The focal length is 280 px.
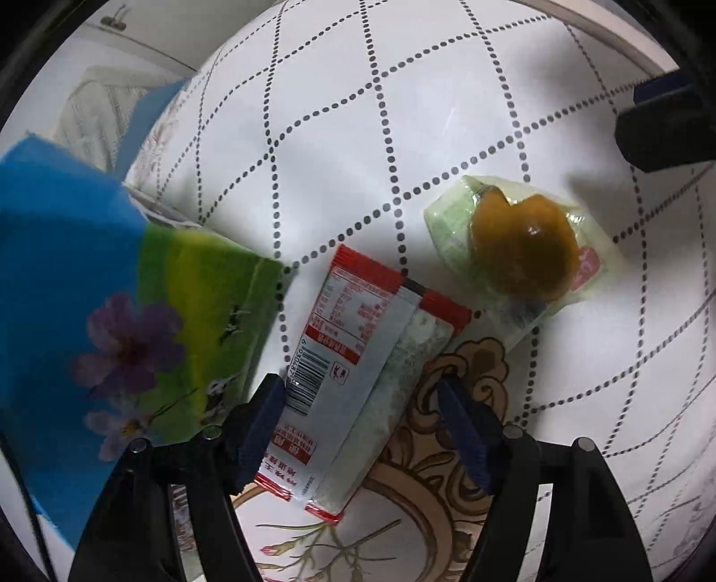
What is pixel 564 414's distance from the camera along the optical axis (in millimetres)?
74

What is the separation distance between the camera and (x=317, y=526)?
0.368ft

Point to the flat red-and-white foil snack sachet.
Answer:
(359,353)

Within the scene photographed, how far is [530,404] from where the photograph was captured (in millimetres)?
79

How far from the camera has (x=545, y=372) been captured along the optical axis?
0.077 m

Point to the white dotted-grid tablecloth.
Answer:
(403, 134)

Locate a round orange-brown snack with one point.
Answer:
(523, 250)

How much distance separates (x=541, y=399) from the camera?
0.078 meters

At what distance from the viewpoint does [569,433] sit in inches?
2.86

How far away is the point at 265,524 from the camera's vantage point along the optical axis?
0.407ft

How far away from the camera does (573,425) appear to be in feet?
0.237
